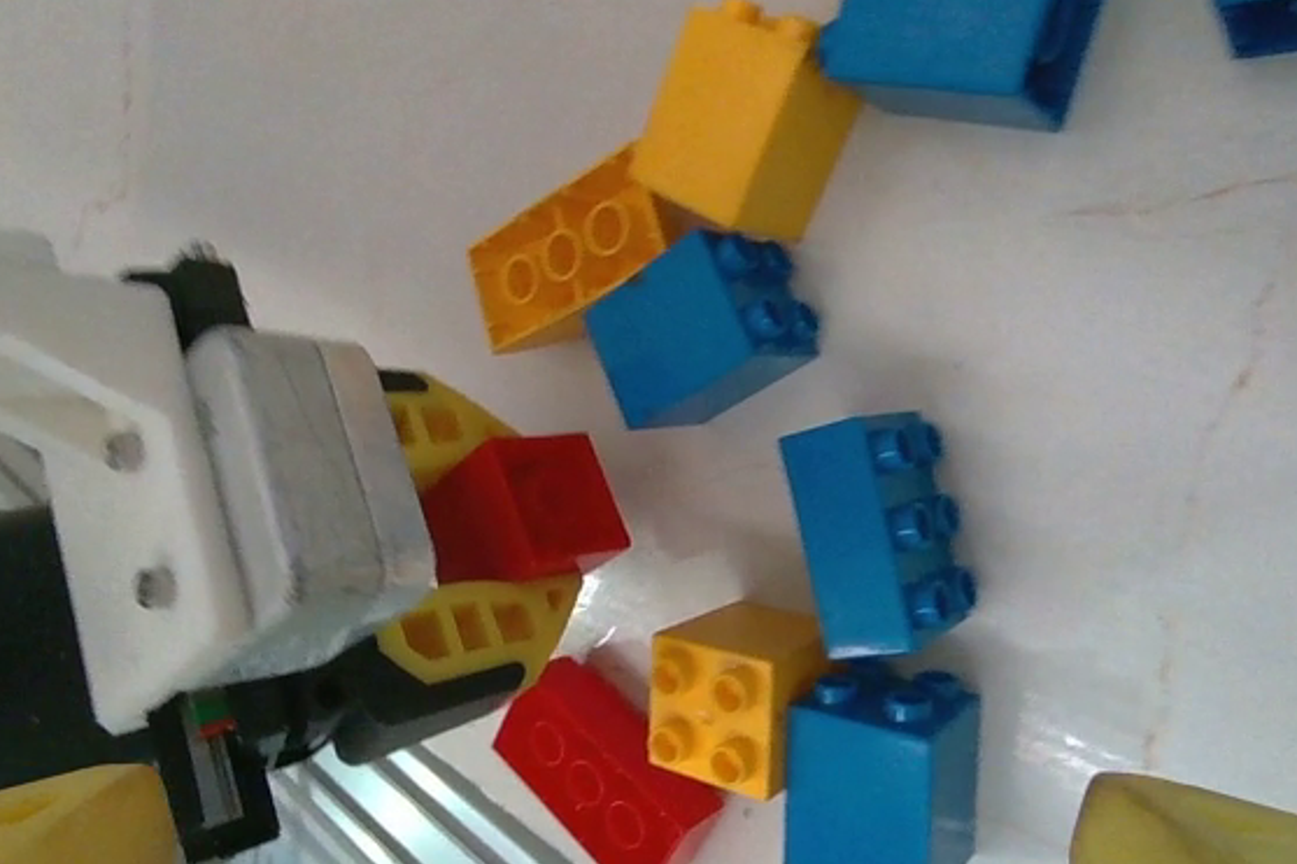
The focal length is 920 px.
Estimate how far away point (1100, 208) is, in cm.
17.7
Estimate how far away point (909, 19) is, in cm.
16.6
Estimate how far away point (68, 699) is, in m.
0.161
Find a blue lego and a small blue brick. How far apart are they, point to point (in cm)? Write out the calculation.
Blue lego: pixel (704, 324), depth: about 20.1 cm
Small blue brick: pixel (881, 748), depth: about 18.4 cm
Offset across the image: about 9.5 cm
Depth offset = 20.1 - 18.4 = 1.7 cm
Straight-line distance = sqrt(offset across the image^2 + depth offset^2) = sqrt(9.5^2 + 1.7^2) = 9.7 cm
